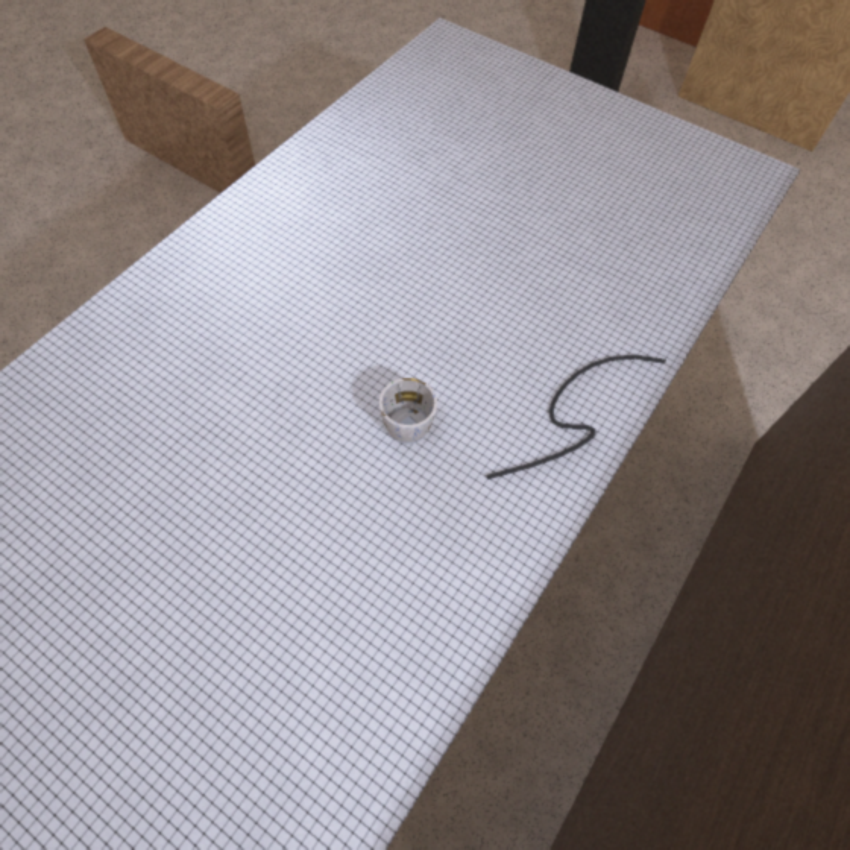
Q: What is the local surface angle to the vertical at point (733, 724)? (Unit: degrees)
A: Roughly 0°.
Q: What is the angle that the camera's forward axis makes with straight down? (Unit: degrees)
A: Roughly 30°.
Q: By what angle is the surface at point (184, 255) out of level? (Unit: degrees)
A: Roughly 0°.
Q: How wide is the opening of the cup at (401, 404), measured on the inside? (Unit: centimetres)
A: Roughly 6.4cm.
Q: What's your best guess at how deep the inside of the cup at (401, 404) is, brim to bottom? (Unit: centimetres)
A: Roughly 5.5cm.
